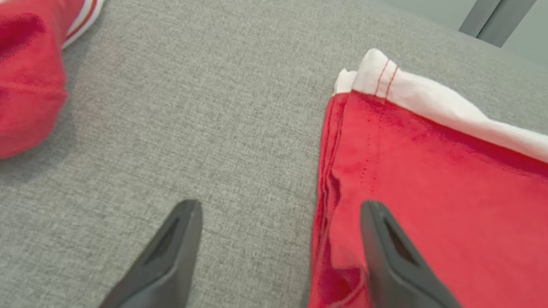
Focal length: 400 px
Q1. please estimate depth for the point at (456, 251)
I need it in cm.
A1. Approx. 14.9 centimetres.

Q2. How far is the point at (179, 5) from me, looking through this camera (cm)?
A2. Approx. 23.2 centimetres.

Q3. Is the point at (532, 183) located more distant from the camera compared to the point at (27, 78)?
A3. Yes.

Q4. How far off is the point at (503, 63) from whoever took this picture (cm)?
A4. Approx. 30.2 centimetres.

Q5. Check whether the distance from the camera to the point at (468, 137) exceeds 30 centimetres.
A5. No.

